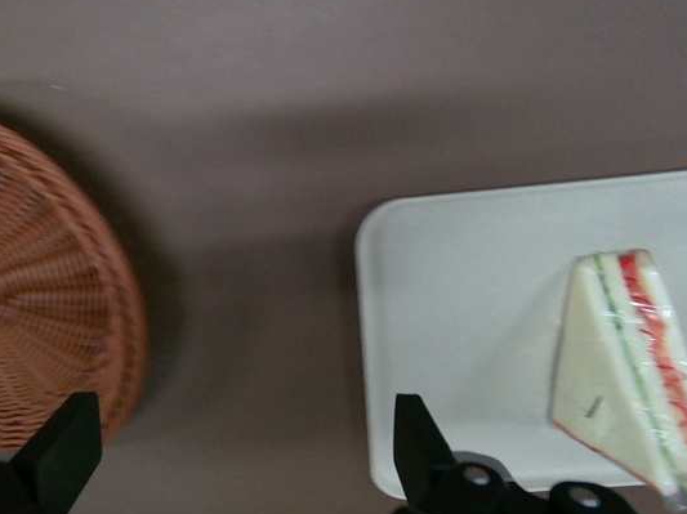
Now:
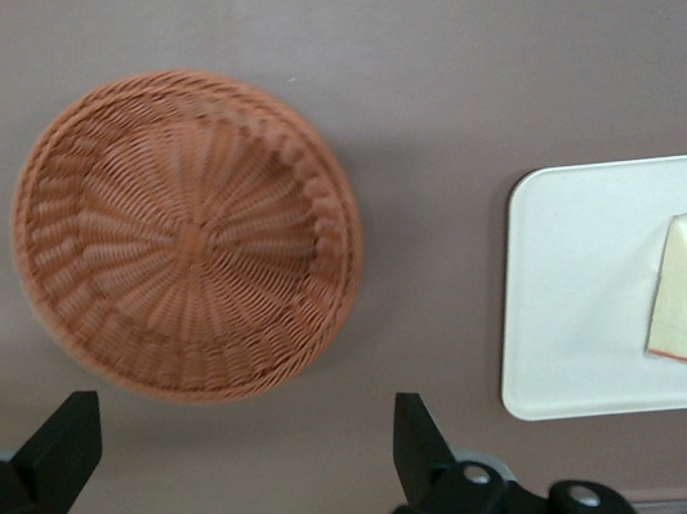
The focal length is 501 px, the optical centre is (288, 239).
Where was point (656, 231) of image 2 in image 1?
[556, 276]
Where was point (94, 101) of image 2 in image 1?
out of view
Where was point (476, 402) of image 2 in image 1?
[344, 476]
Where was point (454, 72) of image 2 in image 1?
[267, 72]
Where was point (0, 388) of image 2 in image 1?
out of view
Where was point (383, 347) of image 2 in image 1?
[221, 413]
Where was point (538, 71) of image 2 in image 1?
[381, 69]
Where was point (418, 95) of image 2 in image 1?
[223, 104]
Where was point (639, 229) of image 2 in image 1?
[534, 274]
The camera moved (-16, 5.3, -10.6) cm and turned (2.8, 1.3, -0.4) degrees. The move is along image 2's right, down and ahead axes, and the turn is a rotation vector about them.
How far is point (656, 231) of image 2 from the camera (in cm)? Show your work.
Same point in image 1: (556, 276)
Lens distortion: small
Corrected for the turn = (556, 276) rotated by (-2.8, -1.3, 0.4) degrees = (542, 302)
Shift in x = 542 − 656 = -114 px
Pixels from centre = 542 − 288 = 254 px
Depth = (focal length × move right − pixels from centre × move ahead) / shift = (501 × (-16) − 254 × (-10.6)) / (-114) = (-8016 − (-2692.4)) / (-114) = -5323.6 / (-114) = 46.7 cm
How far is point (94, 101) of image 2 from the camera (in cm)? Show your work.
Same point in image 1: out of view, so can't triangulate
Depth ≈ 37.8 cm
